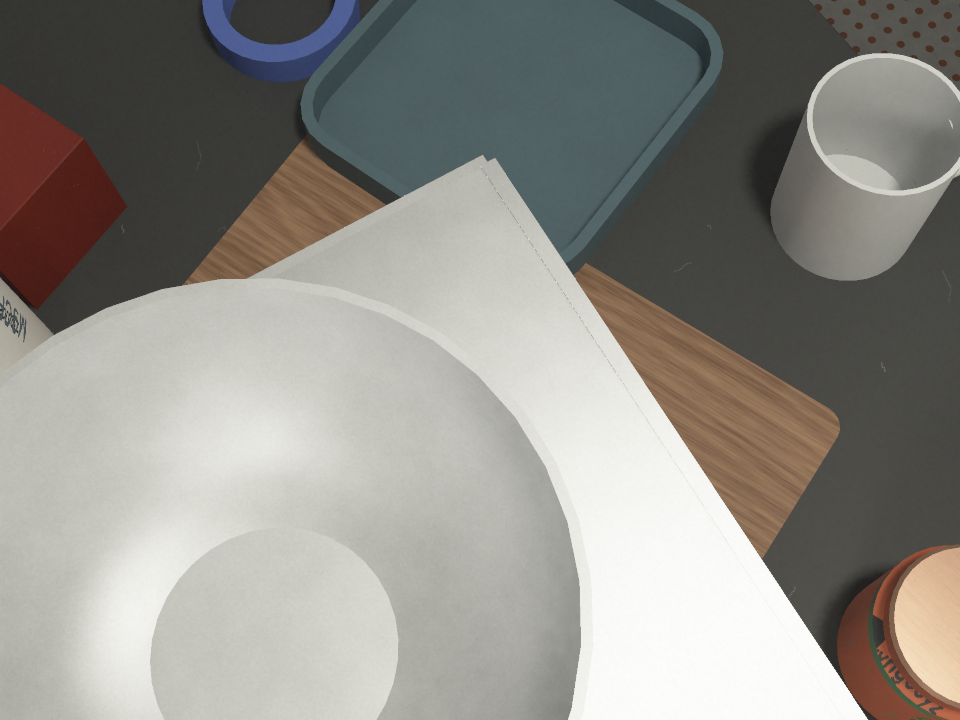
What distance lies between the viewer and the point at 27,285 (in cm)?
77.9

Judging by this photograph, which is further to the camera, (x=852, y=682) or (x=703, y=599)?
(x=852, y=682)

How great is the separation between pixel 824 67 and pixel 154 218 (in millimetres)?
449

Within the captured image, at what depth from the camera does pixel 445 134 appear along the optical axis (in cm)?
83.3

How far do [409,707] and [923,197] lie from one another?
454 mm

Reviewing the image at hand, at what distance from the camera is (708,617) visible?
0.387m

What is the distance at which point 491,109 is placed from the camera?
838mm

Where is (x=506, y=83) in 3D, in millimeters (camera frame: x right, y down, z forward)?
(17, -182, 845)

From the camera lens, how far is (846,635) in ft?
2.262

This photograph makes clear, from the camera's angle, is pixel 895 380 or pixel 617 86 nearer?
pixel 895 380

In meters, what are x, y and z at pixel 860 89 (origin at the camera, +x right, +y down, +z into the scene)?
(0.222, -0.158, 0.746)

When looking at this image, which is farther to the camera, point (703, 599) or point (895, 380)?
point (895, 380)

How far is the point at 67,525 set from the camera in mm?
379

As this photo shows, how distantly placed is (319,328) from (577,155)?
0.487 m

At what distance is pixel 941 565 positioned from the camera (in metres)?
0.626

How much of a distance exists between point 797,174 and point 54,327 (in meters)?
0.460

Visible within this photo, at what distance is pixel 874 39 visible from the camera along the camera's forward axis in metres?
1.919
